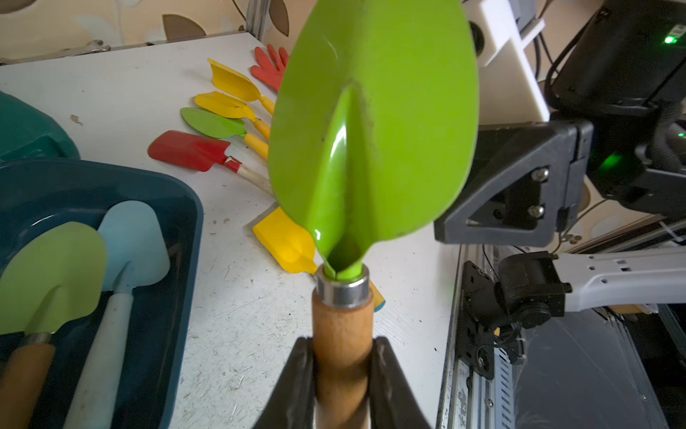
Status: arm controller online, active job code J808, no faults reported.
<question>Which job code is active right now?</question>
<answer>Job code J808</answer>
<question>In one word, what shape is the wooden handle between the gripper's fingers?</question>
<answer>Cylindrical</answer>
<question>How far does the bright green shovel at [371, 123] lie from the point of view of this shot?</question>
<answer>Maybe 6.1 centimetres.</answer>
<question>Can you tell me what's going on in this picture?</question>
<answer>A robot gripper holds a green trowel by its wooden handle above a white table scattered with colourful garden tools, with a dark bin of more tools on the left and robot arms on the right.</answer>
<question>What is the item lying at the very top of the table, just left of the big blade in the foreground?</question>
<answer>It is a small red glove-like item with fingers.</answer>
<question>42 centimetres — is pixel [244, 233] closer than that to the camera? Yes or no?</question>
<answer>Yes</answer>
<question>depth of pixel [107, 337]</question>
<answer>Roughly 19.8 centimetres from the viewpoint.</answer>
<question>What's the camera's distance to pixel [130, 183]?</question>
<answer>I'd say 25.0 centimetres.</answer>
